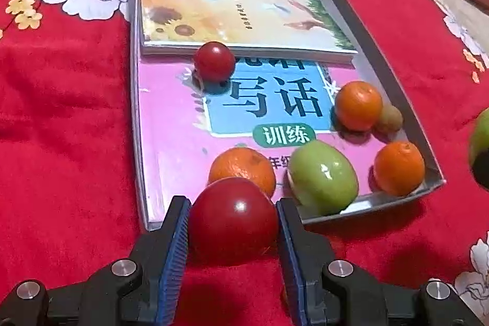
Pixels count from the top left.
The width of the red tomato at (232, 226) is 3.0 cm.
Of the green fruit at (322, 176) and the red tomato at (232, 226), the camera is closer to the red tomato.
The 3D distance between the green fruit at (322, 176) and the red tomato at (232, 226) comes to 10.1 cm.
The true width of the green fruit at (322, 176) is 4.0 cm.
